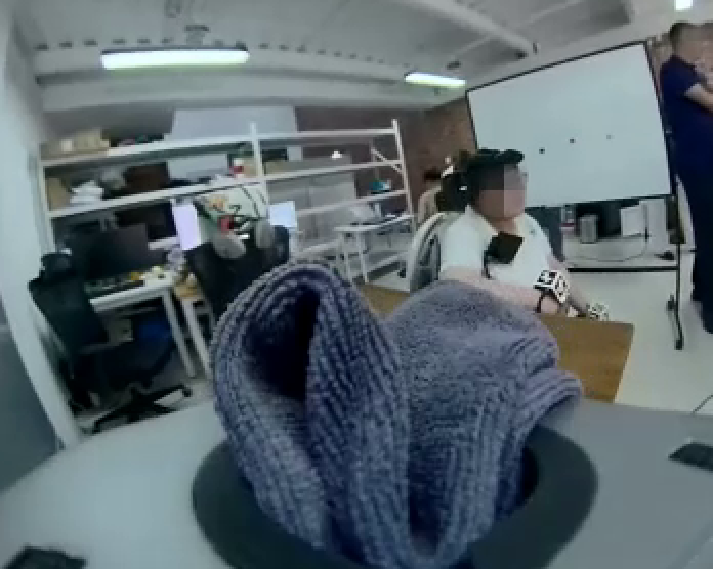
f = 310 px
- i need the depth for the surface at (228, 52)
Answer in a sentence.
- From where the picture was taken, the surface at (228, 52) is about 1.99 m away.
- How long would a straight line from the surface at (123, 332) to the surface at (115, 86) be? Answer in a sentence.
- Between the surface at (123, 332) and the surface at (115, 86), the distance is 2.39 m.
- What is the depth value of the surface at (613, 211)? Answer in a sentence.
- Relative to the camera, the surface at (613, 211) sits at a depth of 3.19 m.
- Does the surface at (535, 123) or the surface at (115, 86) sit farther from the camera? Answer in a sentence.
- Of the surface at (535, 123) and the surface at (115, 86), the one farther from the camera is the surface at (115, 86).
- How much further from the camera does the surface at (130, 86) appear to be than the surface at (603, 66)? Answer in a sentence.
- The additional distance from the camera to the surface at (130, 86), beyond the surface at (603, 66), is 1.24 m.
- How far off is the surface at (603, 66) from the surface at (535, 123)? Answer in a sentence.
- Going straight from the surface at (535, 123) to the surface at (603, 66) covers 0.55 m.
